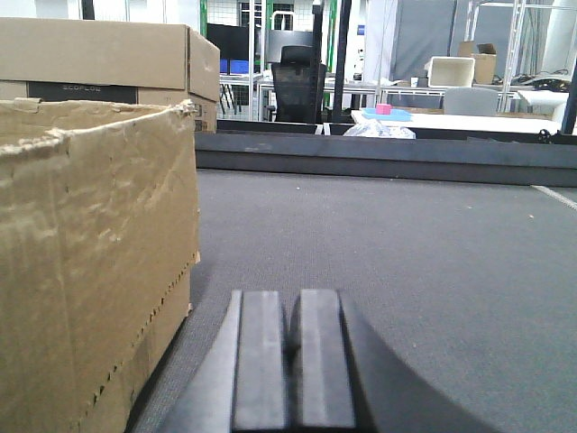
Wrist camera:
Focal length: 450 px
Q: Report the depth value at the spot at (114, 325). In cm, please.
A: 24.9 centimetres
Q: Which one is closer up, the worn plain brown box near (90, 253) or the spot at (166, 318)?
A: The worn plain brown box near (90, 253)
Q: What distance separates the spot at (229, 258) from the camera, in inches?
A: 21.9 inches
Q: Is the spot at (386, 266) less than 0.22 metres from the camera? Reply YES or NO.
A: NO
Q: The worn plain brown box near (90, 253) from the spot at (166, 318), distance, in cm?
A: 14.6 centimetres
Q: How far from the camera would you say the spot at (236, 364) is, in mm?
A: 85 millimetres
